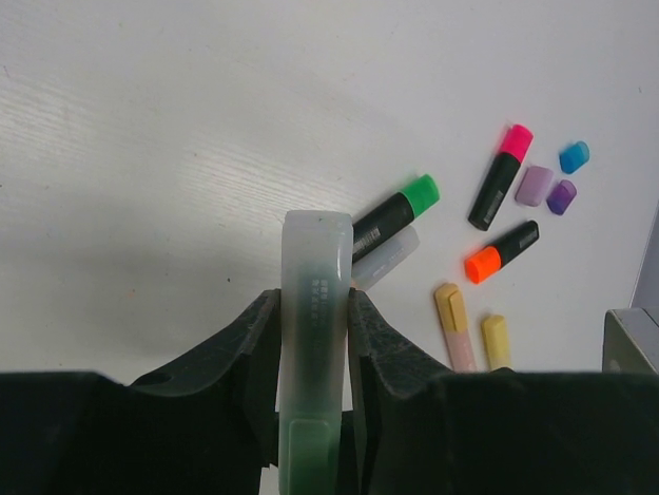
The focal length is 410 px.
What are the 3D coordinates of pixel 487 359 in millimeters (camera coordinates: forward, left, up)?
(428, -166, -117)

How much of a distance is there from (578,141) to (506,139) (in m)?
0.123

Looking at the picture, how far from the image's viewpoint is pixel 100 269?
232 millimetres

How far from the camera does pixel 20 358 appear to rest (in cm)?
21.7

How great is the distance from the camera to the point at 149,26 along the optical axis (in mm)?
228

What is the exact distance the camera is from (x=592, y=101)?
46.5cm

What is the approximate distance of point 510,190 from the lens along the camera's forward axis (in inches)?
16.23

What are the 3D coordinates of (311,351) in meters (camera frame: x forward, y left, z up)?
(0.143, 0.006, -0.036)

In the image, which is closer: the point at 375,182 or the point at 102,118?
the point at 102,118

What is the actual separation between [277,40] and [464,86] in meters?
0.176

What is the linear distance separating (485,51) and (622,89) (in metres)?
0.252

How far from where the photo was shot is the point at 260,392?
9.8 centimetres

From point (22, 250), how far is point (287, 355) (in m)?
0.163

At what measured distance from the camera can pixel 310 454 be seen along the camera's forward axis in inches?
5.93

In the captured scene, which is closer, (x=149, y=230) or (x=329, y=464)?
(x=329, y=464)

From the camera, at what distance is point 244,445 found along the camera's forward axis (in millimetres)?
80
